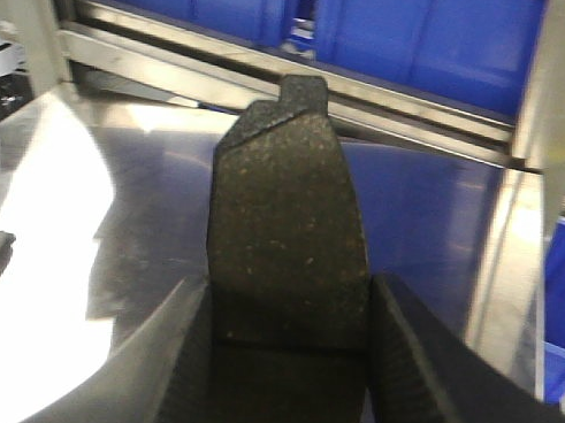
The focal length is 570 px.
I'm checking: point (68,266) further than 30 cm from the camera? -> Yes.
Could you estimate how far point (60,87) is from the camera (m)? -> 0.746 m.
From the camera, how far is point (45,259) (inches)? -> 19.7 in.
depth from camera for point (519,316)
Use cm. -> 45.2 cm.
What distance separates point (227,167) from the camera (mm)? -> 110 mm.
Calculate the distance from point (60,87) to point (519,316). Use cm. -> 61.3 cm.
